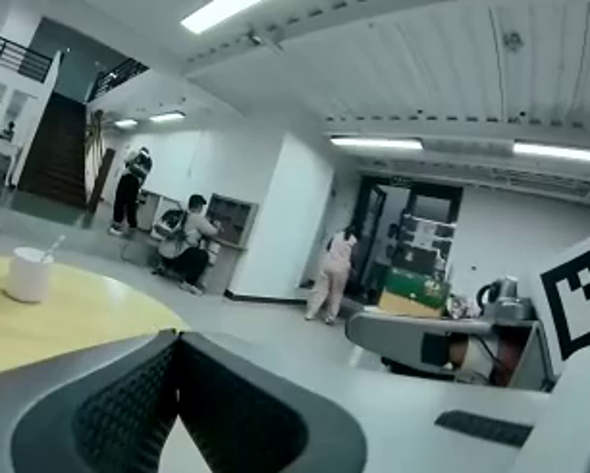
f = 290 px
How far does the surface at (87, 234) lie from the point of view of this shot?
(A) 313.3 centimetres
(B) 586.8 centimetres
(A)
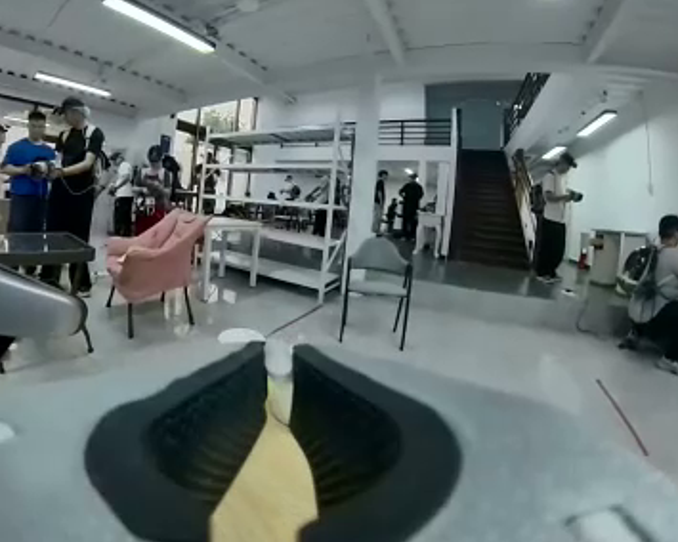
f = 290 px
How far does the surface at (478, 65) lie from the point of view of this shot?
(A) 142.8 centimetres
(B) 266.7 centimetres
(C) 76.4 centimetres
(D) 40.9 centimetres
(B)
